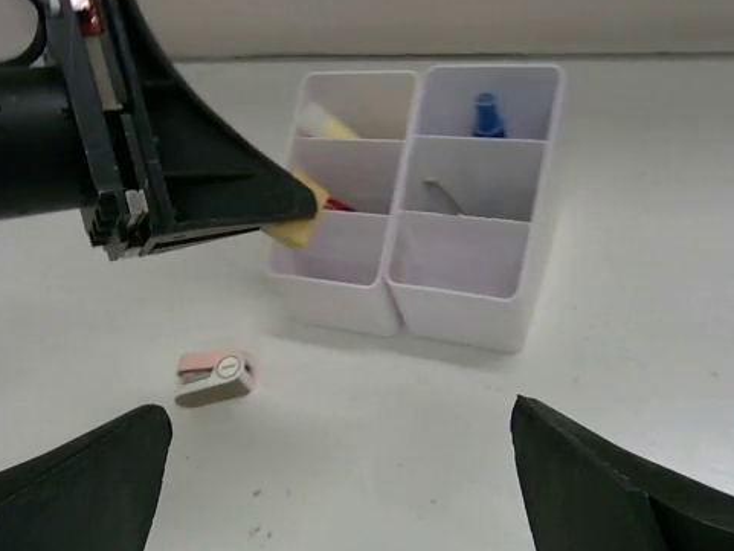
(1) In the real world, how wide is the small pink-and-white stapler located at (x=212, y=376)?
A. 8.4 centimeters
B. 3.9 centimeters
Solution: B. 3.9 centimeters
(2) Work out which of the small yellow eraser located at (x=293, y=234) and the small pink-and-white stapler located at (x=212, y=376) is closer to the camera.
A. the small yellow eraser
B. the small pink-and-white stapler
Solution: A. the small yellow eraser
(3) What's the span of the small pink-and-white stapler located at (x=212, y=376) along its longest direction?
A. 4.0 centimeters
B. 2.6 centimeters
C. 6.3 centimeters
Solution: C. 6.3 centimeters
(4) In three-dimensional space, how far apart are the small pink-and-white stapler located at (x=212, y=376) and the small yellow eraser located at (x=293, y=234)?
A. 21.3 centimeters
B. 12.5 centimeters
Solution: A. 21.3 centimeters
